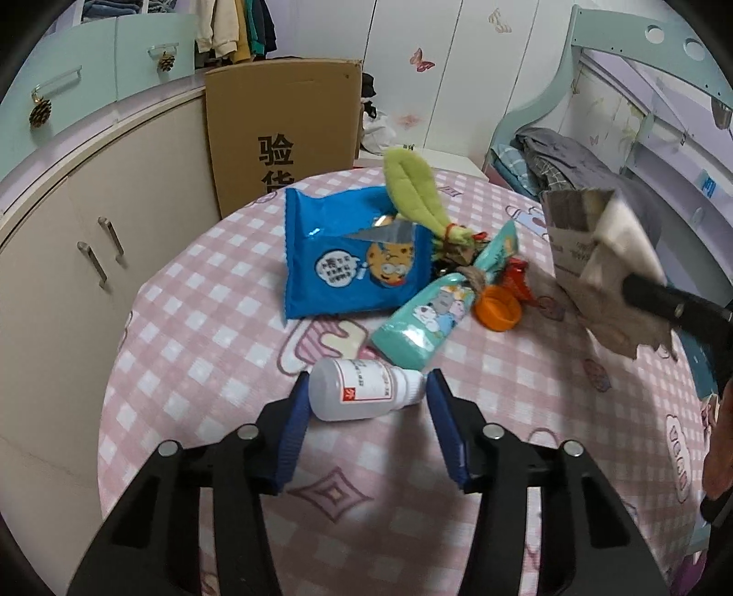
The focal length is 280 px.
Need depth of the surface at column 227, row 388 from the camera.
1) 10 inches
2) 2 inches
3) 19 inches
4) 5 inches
4

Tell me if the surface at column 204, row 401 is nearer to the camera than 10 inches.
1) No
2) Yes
2

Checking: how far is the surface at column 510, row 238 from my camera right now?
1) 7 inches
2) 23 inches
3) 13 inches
1

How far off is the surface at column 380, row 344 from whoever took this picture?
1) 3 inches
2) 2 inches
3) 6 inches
3

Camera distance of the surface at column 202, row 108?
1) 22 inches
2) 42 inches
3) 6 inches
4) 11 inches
1

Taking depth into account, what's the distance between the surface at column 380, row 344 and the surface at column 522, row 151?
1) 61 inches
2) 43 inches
1

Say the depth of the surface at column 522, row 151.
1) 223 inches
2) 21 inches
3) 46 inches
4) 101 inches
3

